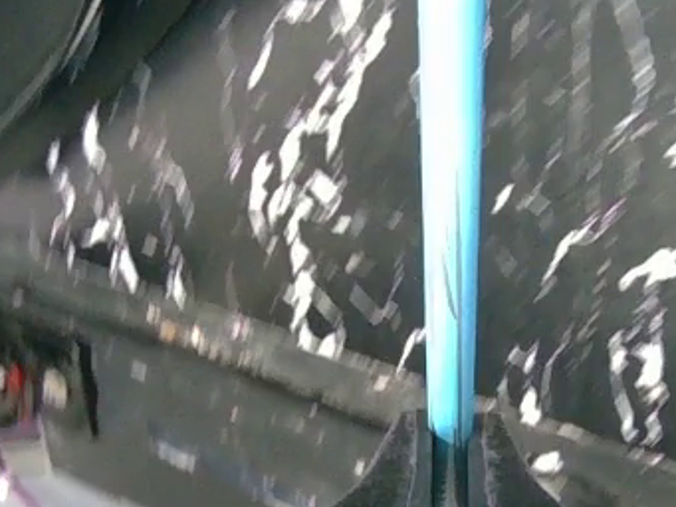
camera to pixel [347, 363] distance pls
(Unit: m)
I'd say 0.390 meters.
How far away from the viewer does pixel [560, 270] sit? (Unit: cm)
It's about 30.7 centimeters away.
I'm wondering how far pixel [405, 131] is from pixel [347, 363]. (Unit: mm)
They're about 115 millimeters apart.
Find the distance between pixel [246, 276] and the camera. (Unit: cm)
Pixel [246, 276] sits about 41.0 centimeters away.
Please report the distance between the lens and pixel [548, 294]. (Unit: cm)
Somewhere near 31.4 centimeters.
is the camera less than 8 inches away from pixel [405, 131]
nope
